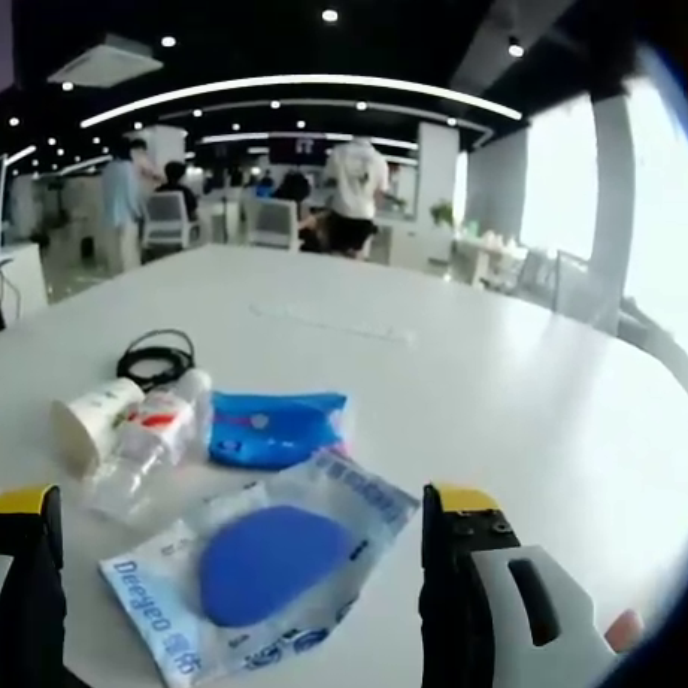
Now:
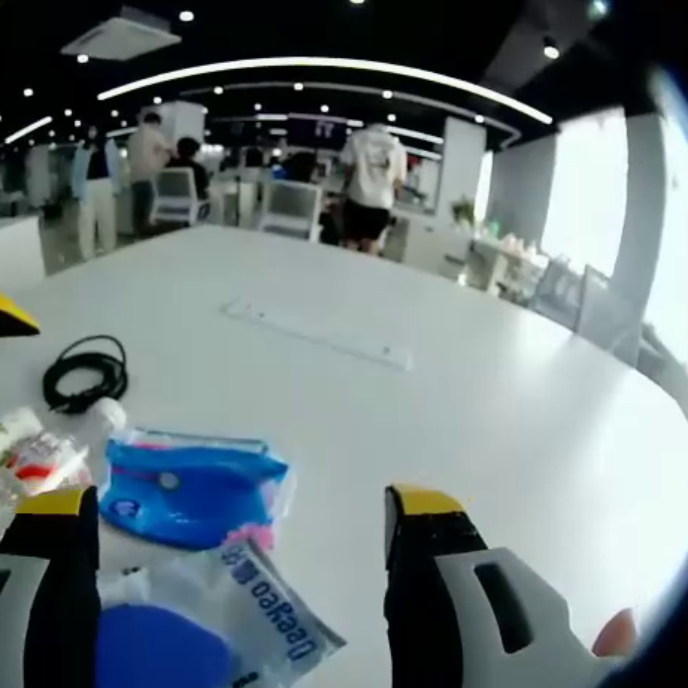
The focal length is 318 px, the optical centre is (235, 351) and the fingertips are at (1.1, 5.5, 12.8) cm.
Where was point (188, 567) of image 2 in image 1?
[293, 474]
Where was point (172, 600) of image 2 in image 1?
[287, 499]
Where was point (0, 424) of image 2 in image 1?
[109, 392]
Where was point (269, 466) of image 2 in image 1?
[333, 399]
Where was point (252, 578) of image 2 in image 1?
[342, 472]
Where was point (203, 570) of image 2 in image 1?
[305, 474]
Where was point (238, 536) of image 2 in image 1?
[322, 451]
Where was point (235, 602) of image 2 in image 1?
[333, 491]
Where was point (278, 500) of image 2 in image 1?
[344, 424]
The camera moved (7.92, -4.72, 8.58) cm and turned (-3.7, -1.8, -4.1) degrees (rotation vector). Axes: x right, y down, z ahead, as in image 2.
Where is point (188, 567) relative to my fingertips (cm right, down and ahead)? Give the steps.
Match in image 1: (293, 474)
Lens distortion: too large to triangulate
Estimated depth ~ 16.5 cm
Right of the camera ~ -3.0 cm
Down from the camera ~ 13.7 cm
Offset = (right, down, depth) - fingertips = (-3.0, 13.7, 16.5) - (1.1, 5.5, 12.8) = (-4.1, 8.2, 3.7) cm
Would closing now pinch that exact spot? no
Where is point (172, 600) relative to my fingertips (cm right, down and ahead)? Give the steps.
Match in image 1: (287, 499)
Lens distortion: too large to triangulate
Estimated depth ~ 14.7 cm
Right of the camera ~ -3.9 cm
Down from the camera ~ 15.2 cm
Offset = (right, down, depth) - fingertips = (-3.9, 15.2, 14.7) - (1.1, 5.5, 12.8) = (-5.0, 9.7, 1.9) cm
Would closing now pinch that exact spot? no
